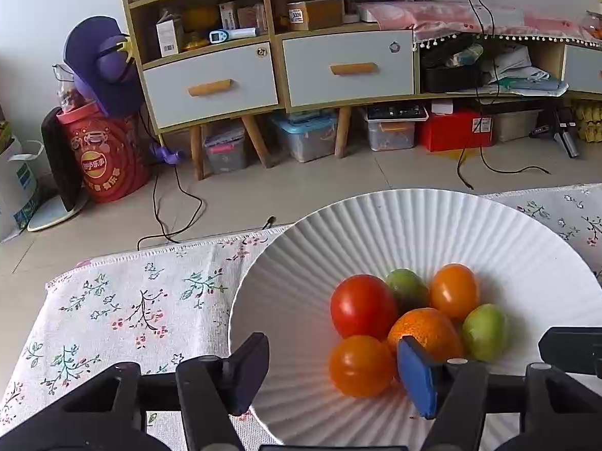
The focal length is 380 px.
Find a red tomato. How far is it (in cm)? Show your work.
Pixel: (364, 306)
Edges: (330, 305), (396, 308)
Apparent size = √((396 - 330)² + (308 - 305)²) = 66 px
Actual size ≈ 3.4 cm
Distance from the camera = focal length · actual size / apparent size = 380 · 3.4 / 66 = 19.6 cm
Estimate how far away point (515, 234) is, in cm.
23.0
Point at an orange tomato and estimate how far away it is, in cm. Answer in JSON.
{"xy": [454, 290], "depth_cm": 20.3}
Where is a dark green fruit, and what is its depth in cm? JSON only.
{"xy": [407, 284], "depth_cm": 21.5}
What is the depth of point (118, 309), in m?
0.26
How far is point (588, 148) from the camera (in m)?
1.11
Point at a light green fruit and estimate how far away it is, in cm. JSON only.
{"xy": [486, 331], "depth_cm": 17.8}
